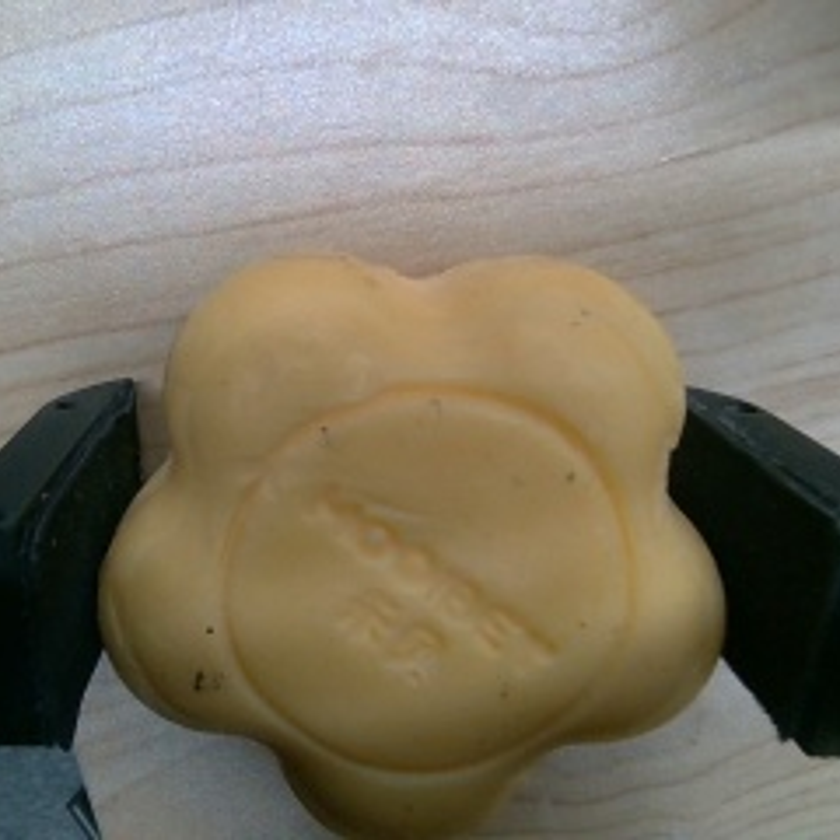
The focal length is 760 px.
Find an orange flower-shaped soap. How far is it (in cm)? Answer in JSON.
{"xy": [411, 596], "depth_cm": 6.2}
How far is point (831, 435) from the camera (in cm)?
10.1
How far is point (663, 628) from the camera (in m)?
0.06
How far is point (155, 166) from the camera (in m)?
0.10
